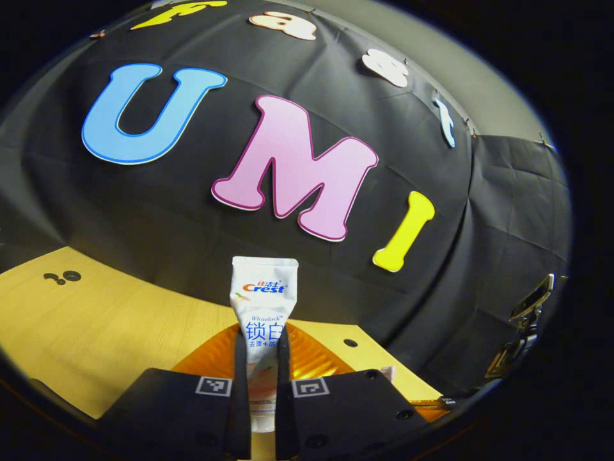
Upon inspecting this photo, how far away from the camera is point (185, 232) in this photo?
0.397 metres

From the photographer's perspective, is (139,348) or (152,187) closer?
(139,348)

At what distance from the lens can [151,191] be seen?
0.333 metres

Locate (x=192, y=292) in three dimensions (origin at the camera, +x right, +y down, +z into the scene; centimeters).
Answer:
(-29.8, 18.9, 45.8)

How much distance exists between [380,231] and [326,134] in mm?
348

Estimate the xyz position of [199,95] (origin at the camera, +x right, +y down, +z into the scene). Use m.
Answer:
(-0.212, -0.345, 0.313)

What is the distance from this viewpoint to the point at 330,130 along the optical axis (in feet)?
1.519

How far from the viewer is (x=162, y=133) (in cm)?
30.0

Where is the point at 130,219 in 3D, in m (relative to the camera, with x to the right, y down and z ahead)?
(-0.390, -0.033, 0.335)

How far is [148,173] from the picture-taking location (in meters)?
0.316

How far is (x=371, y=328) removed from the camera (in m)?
0.751

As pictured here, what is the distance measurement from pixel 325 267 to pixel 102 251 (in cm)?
62.3

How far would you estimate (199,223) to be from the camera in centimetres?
40.2

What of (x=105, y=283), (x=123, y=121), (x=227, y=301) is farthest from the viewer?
(x=227, y=301)

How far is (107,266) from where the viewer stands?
13.80 inches

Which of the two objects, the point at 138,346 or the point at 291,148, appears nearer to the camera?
the point at 138,346

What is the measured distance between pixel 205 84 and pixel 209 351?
53.5cm

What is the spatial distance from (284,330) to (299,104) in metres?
0.516

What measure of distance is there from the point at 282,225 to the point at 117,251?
43.6 cm

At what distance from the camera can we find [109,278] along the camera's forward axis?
0.317 m

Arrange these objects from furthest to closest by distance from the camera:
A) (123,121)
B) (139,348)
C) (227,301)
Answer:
(227,301) → (123,121) → (139,348)

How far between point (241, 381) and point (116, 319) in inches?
15.24

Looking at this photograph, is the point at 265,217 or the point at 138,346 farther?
the point at 265,217
